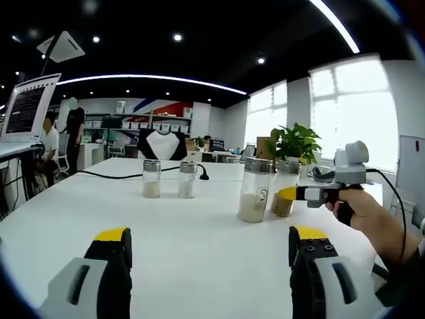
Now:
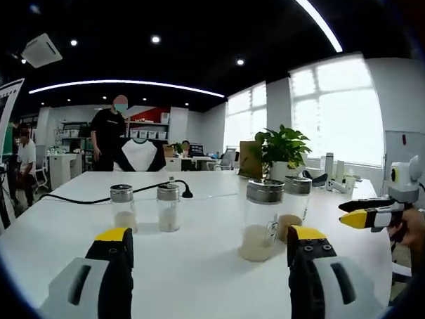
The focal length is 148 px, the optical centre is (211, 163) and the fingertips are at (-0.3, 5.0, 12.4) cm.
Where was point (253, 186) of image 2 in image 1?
[250, 160]
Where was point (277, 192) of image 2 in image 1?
[267, 165]
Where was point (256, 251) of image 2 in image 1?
[250, 214]
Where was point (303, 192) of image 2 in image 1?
[292, 172]
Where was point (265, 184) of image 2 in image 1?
[258, 159]
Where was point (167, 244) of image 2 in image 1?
[182, 206]
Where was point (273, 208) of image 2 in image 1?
[264, 177]
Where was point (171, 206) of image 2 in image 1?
[190, 179]
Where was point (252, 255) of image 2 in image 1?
[247, 217]
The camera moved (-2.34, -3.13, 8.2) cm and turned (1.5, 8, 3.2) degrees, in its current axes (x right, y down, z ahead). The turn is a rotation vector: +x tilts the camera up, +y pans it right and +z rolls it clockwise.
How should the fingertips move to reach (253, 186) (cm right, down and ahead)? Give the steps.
Match in image 1: (250, 160)
Lens distortion: small
Corrected for the turn = (250, 160) rotated by (-1.5, -8, -3.2) degrees = (228, 162)
Parallax in x = 228 - 253 = -25 px
Pixels from centre = 228 - 211 = 17 px
Depth = (focal length · move right - pixels from centre · move ahead) / parallax = (148 · (-2.34) - 17 · 8.2) / (-25) = (-346.32 - 139.4) / (-25) = -485.72 / (-25) = 19.4 cm
Right of the camera ≈ 5.8 cm
Down from the camera ≈ 3.1 cm
From the fingertips = (right, down, depth) - fingertips = (5.8, 3.1, 19.4) - (-0.3, 5.0, 12.4) = (6.1, -1.9, 7.0) cm
Would closing now pinch that exact spot? no
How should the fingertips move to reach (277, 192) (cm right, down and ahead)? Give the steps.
Match in image 1: (267, 165)
Lens distortion: too large to triangulate
Depth by eye ≈ 17.1 cm
Right of the camera ≈ 8.4 cm
Down from the camera ≈ 3.6 cm
From the fingertips = (right, down, depth) - fingertips = (8.4, 3.6, 17.1) - (-0.3, 5.0, 12.4) = (8.7, -1.4, 4.7) cm
Would closing now pinch that exact spot? no
